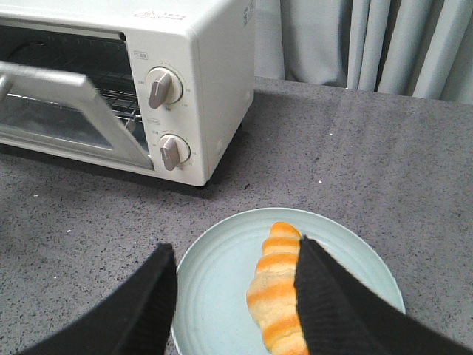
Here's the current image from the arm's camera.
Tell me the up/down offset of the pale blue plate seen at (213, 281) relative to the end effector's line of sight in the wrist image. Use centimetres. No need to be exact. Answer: Down: 15 cm.
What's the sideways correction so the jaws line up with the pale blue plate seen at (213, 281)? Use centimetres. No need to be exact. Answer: Left: 2 cm.
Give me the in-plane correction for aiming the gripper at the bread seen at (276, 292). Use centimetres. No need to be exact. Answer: Right: 3 cm, down: 13 cm.
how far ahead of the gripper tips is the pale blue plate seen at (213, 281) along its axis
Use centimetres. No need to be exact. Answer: 19 cm.
